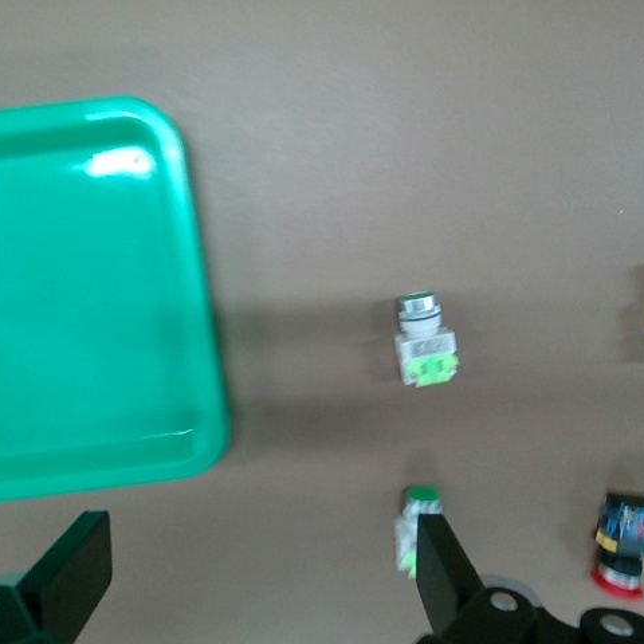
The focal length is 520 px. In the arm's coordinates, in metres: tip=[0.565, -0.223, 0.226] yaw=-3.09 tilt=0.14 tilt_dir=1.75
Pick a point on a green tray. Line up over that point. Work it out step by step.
Green tray: pixel (42, 356)
Where the gripper would land: (278, 340)
Gap right in the picture ≈ -0.178 m
Gap up in the picture ≈ -0.006 m
Picture right, in the arm's axes = (cos(yaw), sin(yaw)) = (cos(-3.09), sin(-3.09)) = (-0.999, -0.052)
Picture up, in the arm's axes = (-sin(yaw), cos(yaw)) = (0.052, -0.999)
Move = gap right × picture right + gap up × picture up = -0.178 × (-0.999, -0.052) + (-0.006) × (0.052, -0.999) = (0.178, 0.015) m
Target = tip + move = (0.565, -0.223) + (0.178, 0.015) = (0.743, -0.208) m
Length of the move = √(0.178² + 0.015²) = 0.179 m
Lined up before the move (within 0.02 m)? 0.179 ≥ 0.02, so no
